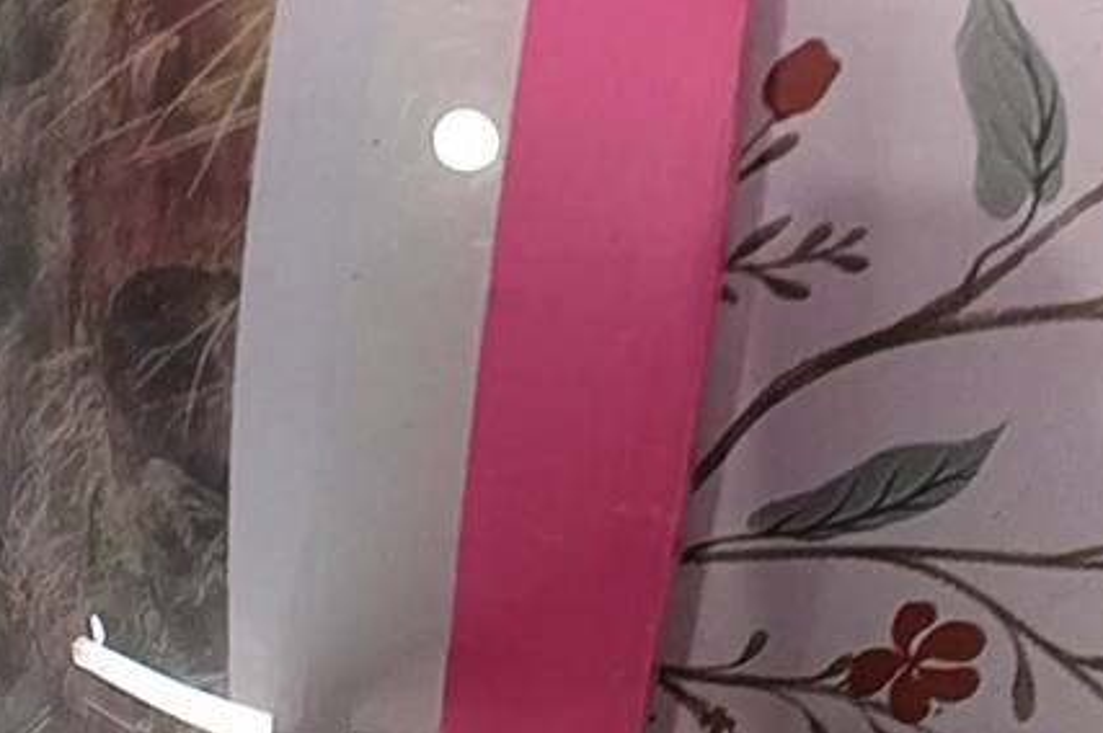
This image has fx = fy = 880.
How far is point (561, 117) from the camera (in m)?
0.085
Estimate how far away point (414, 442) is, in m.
0.098
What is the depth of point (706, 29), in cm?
8.3
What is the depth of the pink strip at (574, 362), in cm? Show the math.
Actual span ≈ 2.2 cm
Opposite edges: (485, 351), (703, 380)
Apparent span = √((703 − 485)² + (380 − 351)²) = 220 px
Distance = focal length × actual span / apparent span = 880 × 2.2 / 220 = 8.8 cm
